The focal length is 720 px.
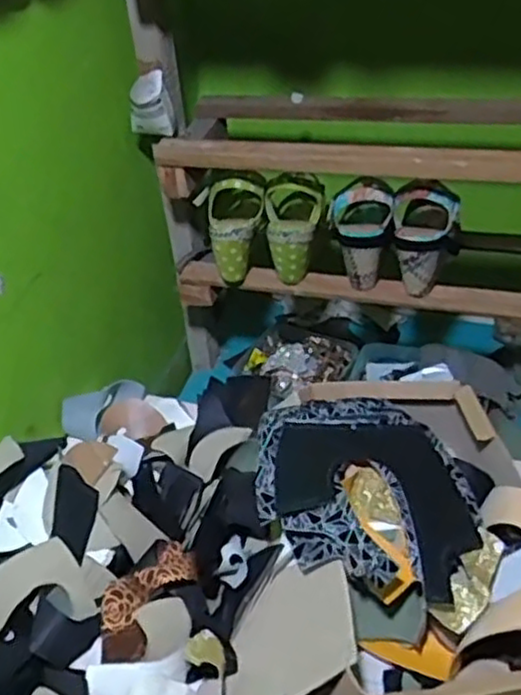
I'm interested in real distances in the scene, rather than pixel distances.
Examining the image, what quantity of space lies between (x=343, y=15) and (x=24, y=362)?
84.4 centimetres

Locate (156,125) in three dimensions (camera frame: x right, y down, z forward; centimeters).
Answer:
(-14.2, -30.3, 96.3)

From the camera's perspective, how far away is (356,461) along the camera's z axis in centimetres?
74.0

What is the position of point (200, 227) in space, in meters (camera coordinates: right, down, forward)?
(-0.094, -0.188, 1.118)

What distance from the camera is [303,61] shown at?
1.45 meters

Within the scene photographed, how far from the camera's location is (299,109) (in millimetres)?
1031

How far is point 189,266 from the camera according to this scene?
1077mm

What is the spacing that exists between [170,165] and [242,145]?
0.349ft

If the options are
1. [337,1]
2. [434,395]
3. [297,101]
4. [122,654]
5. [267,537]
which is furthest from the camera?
[337,1]

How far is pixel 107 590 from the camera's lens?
0.70 meters

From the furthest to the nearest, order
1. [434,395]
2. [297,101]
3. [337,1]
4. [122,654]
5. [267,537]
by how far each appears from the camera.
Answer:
[337,1] → [297,101] → [434,395] → [267,537] → [122,654]

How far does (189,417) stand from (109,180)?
355 millimetres

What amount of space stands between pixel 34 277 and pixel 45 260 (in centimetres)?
2.7

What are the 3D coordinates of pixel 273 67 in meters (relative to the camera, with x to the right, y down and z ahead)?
(0.027, -0.582, 1.468)

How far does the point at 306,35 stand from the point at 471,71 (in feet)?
1.18

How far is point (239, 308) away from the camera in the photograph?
1416 mm

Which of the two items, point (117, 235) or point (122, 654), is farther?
point (117, 235)

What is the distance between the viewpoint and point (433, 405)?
32.71 inches

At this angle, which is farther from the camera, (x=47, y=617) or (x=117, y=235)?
(x=117, y=235)

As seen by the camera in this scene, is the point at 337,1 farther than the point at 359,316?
No

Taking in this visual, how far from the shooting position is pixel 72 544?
0.73 meters

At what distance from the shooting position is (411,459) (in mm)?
742

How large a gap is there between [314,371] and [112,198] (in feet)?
1.36
